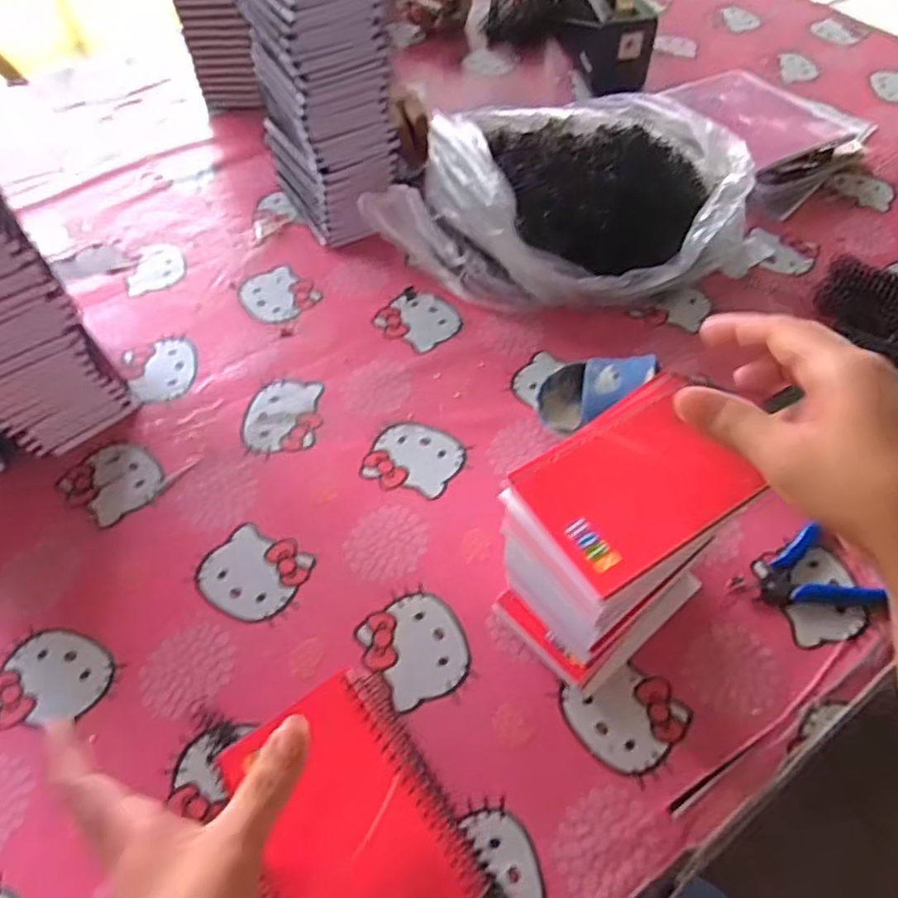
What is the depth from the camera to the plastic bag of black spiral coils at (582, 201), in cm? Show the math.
Opposite edges: (365, 222), (756, 180)
Actual size across the view ~ 41.9 cm
Size in pixels = sqrt((756 - 365)**2 + (222 - 180)**2) = 393 px
Focal length ~ 650 px
Distance = focal length * actual size / size in pixels = 650 * 41.9 / 393 = 69.3 cm
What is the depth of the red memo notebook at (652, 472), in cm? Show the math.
Opposite edges: (561, 563), (729, 449)
Actual size across the view ~ 11.1 cm
Size in pixels = sqrt((729 - 561)**2 + (563 - 449)**2) = 203 px
Distance = focal length * actual size / size in pixels = 650 * 11.1 / 203 = 35.5 cm
